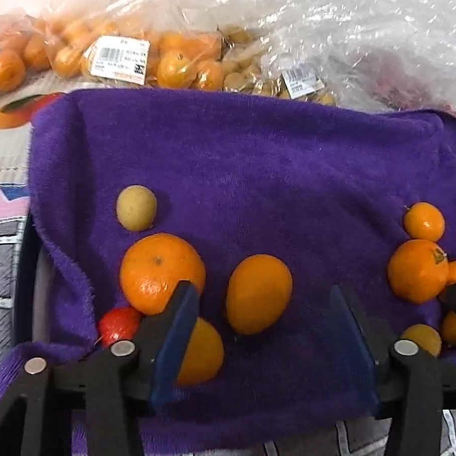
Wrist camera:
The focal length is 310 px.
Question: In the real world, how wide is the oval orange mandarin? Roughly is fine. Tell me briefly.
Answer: Around 3 cm, I'd say.

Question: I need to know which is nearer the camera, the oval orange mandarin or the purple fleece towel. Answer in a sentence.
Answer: That would be the oval orange mandarin.

